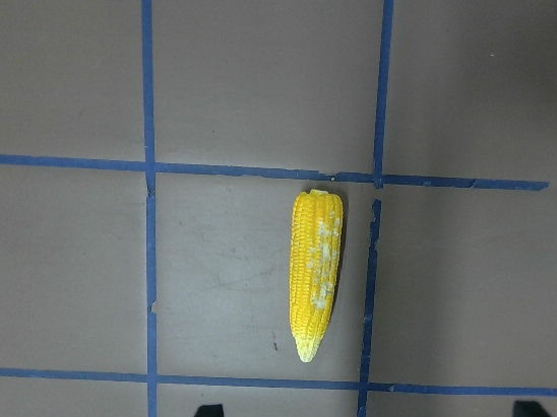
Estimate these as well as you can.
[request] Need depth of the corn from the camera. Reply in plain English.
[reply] Approximately 46.1 cm.
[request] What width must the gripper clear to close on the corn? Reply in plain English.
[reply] 4.6 cm or so.
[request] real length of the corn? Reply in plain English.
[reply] It's about 18.2 cm long.
